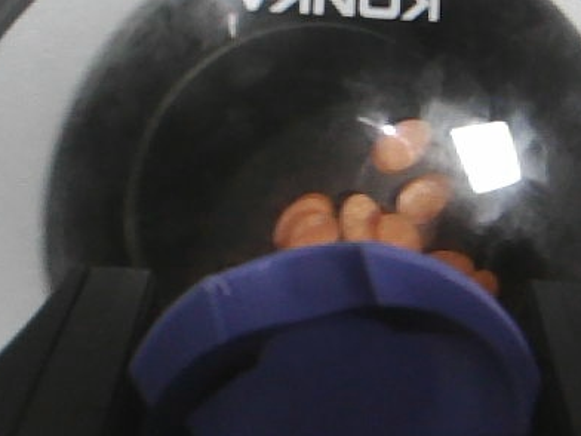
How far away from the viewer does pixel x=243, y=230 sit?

approximately 26.4 centimeters

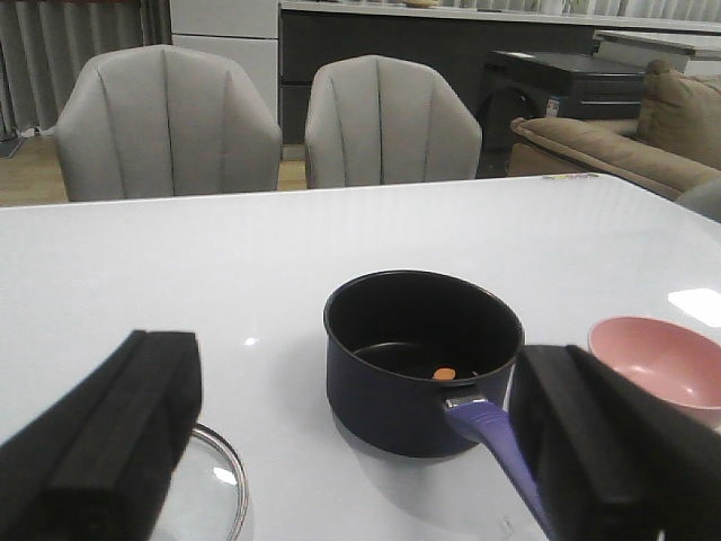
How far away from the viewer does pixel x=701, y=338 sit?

approximately 53.2 centimeters

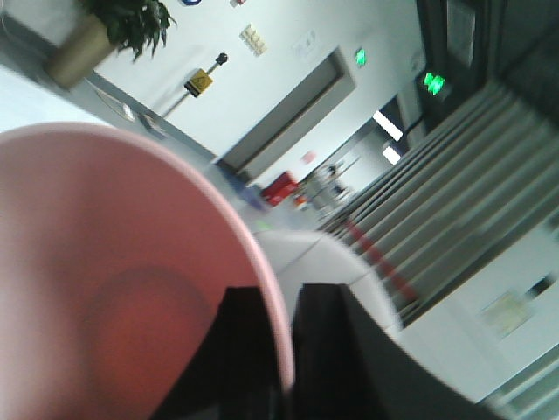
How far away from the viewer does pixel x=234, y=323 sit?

approximately 10.0 centimeters

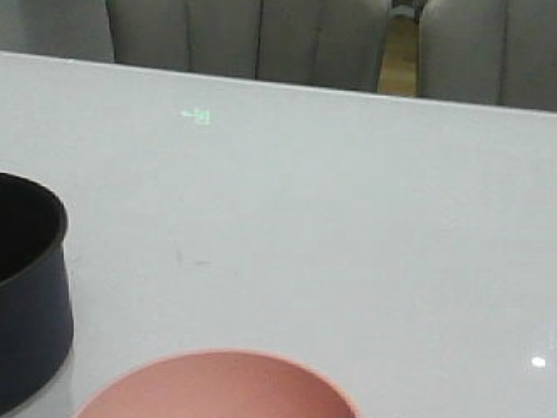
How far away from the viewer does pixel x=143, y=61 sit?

approximately 142.0 centimeters

